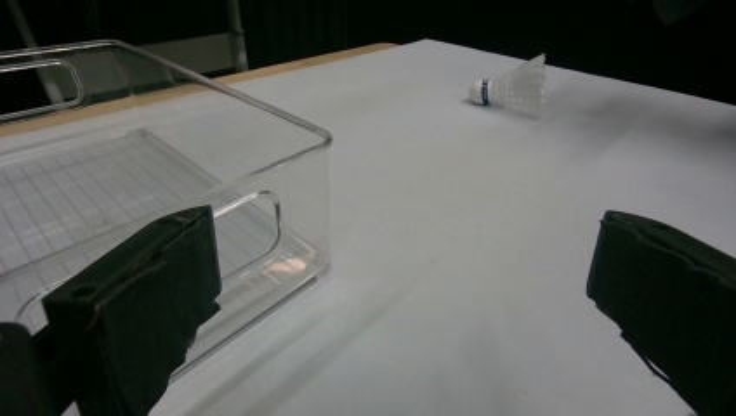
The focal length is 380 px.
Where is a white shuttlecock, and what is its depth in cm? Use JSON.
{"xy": [514, 91], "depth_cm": 41.2}
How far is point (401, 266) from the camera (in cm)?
21.3
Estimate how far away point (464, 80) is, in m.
0.49
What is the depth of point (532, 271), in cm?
21.5
